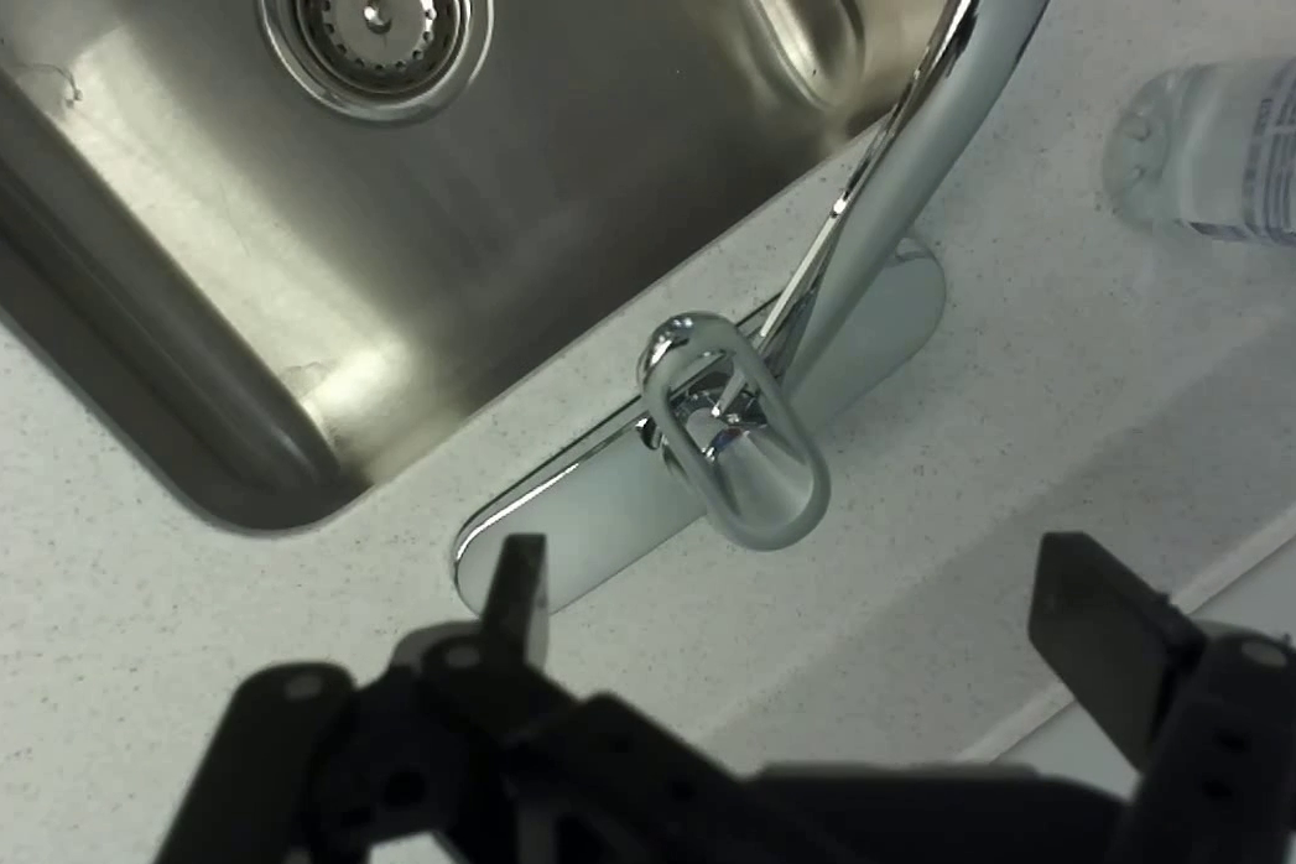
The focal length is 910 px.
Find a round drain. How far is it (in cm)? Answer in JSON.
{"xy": [379, 57], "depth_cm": 48.0}
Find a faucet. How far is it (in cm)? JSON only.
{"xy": [748, 385], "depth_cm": 27.2}
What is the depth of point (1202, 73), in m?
0.395
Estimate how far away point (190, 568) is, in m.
0.365
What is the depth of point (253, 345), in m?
0.482
